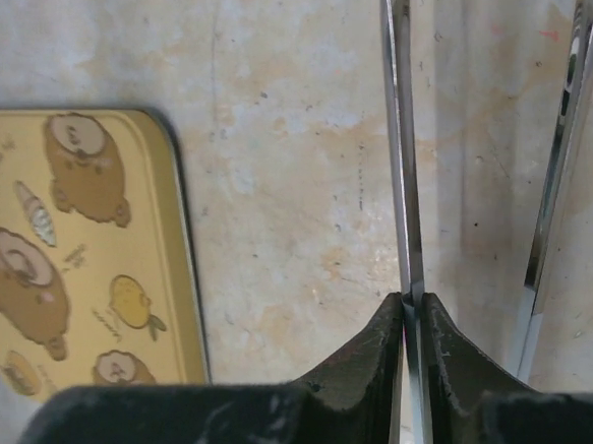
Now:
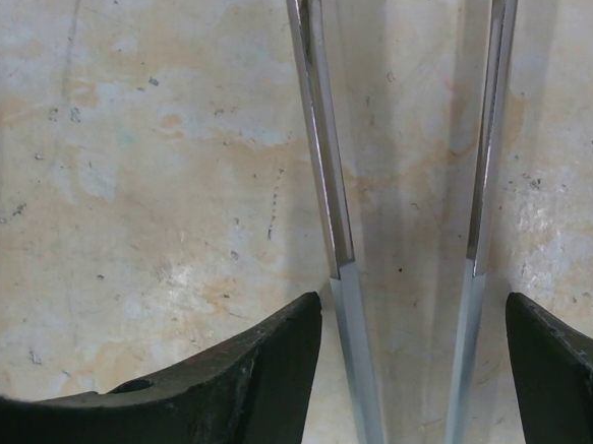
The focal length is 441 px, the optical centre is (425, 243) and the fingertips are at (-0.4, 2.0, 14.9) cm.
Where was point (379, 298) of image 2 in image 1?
[460, 255]
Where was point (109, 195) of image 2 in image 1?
[250, 191]
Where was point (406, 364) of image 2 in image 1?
[494, 318]
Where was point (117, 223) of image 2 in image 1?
[258, 212]
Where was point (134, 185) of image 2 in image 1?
[264, 180]
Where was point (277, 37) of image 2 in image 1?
[339, 29]
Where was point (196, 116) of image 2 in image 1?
[294, 115]
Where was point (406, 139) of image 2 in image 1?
[461, 94]
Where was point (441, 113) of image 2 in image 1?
[491, 58]
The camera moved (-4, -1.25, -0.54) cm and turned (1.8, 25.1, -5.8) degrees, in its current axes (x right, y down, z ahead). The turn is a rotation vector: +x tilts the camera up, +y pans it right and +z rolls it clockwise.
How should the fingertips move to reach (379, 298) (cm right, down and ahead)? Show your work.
In image 1: (460, 255)
Lens distortion: small
Corrected for the turn = (460, 255) rotated by (-1.8, -25.1, 5.8) degrees = (258, 264)
Shift in x = 258 - 379 = -121 px
Pixels from centre = 258 - 425 = -167 px
Depth = (focal length · move right - pixels from centre · move ahead) / shift = (441 · (-4) - (-167) · (-0.54)) / (-121) = (-1764 - 90.18) / (-121) = -1854.18 / (-121) = 15.3 cm
Right of the camera = (x - centre x) · depth / focal length = (379 - 425) · 15.3 / 441 = -1.6 cm
Down from the camera = (y - centre y) · depth / focal length = (298 - 243) · 15.3 / 441 = 1.9 cm
From the fingertips = (right, down, depth) - fingertips = (-1.6, 1.9, 15.3) - (-0.4, 2.0, 14.9) = (-1.2, -0.1, 0.4) cm
Between the fingers? yes
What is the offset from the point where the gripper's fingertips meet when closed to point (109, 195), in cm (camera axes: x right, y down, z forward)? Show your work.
In image 1: (250, 191)
Lens distortion: small
Corrected for the turn = (250, 191) rotated by (-1.8, -25.1, 5.8) degrees = (-32, 154)
Shift in x = -32 - 109 = -141 px
Pixels from centre = -32 - 425 = -457 px
Depth = (focal length · move right - pixels from centre · move ahead) / shift = (441 · (-4) - (-457) · (-0.54)) / (-141) = (-1764 - 246.78) / (-141) = -2010.78 / (-141) = 14.3 cm
Right of the camera ≈ -10.4 cm
Down from the camera ≈ -1.6 cm
From the fingertips = (right, down, depth) - fingertips = (-10.4, -1.6, 14.3) - (-0.4, 2.0, 14.9) = (-10.0, -3.6, -0.6) cm
Between the fingers? no
